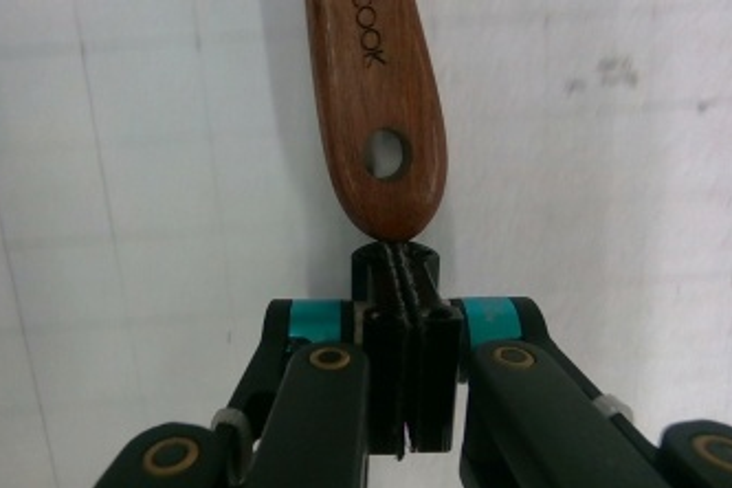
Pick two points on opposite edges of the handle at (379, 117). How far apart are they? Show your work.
Actual size: about 2.1 cm
Edge pixels: (322, 125), (439, 110)
Size in the image = sqrt((439 - 322)^2 + (125 - 110)^2) = 118 px
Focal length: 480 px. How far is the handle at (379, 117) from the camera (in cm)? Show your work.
Distance = focal length * actual size / size in the image = 480 * 2.1 / 118 = 8.5 cm
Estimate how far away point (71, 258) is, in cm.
10.5
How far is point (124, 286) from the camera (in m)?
0.11
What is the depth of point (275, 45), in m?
0.10
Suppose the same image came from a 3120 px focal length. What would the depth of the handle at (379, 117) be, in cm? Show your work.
Distance = focal length * actual size / size in the image = 3120 * 2.1 / 118 = 55.5 cm
